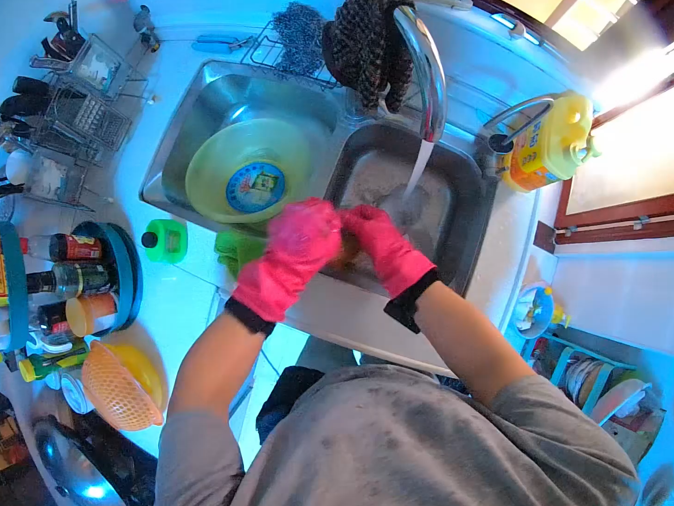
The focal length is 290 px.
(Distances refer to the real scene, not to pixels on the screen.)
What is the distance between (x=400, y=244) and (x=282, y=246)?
0.163m

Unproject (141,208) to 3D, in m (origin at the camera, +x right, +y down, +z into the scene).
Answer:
(-0.431, -0.095, 0.515)

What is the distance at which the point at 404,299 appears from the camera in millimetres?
390

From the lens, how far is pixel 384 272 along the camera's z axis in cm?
39.4

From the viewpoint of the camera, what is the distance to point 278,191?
27.04 inches

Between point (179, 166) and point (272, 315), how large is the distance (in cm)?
48.1

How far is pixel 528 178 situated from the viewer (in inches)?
15.83

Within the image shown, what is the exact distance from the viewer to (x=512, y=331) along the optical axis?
1029 millimetres

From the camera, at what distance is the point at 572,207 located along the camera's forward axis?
3.836ft

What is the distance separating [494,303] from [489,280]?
0.046 meters

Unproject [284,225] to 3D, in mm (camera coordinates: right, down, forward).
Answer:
(-67, -34, 355)

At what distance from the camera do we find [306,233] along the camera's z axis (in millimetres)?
350

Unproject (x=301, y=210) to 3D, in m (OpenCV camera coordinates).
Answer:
(-0.044, -0.053, 0.352)

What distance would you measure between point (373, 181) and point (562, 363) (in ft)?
3.843

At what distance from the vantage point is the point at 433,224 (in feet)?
2.229

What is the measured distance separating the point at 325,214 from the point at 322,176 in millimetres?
225

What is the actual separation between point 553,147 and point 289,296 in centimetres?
43.4

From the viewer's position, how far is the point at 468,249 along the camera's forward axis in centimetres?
53.5
